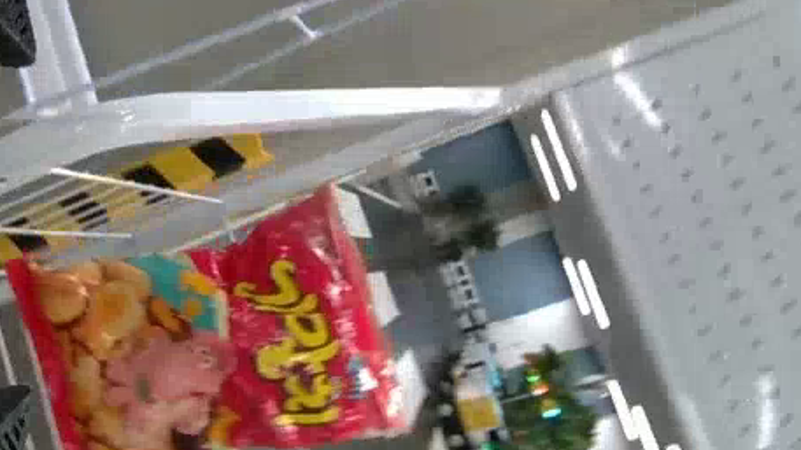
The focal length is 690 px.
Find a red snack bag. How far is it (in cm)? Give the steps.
Location: (312, 380)
Opposite edges: (265, 219), (321, 443)
Span in the image = √((321 − 265)² + (443 − 219)²) = 231 px
Physical span ≈ 15.2 cm
Depth = focal length × physical span ÷ span in the image = 690 × 15.2 ÷ 231 = 45.4 cm
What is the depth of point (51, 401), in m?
0.412
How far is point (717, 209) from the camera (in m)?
0.432
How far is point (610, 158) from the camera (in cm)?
44.8
